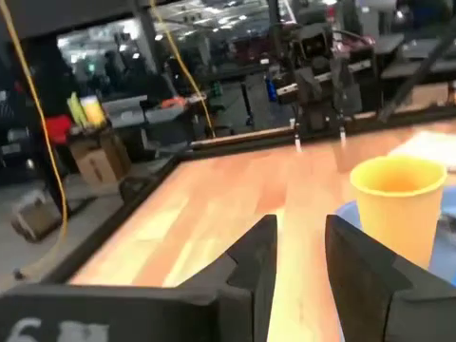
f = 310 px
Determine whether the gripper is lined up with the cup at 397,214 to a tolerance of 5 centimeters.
No.
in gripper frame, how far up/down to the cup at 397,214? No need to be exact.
Move 7 centimeters down.
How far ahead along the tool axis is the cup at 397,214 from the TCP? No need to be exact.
Roughly 15 centimeters ahead of the tips.
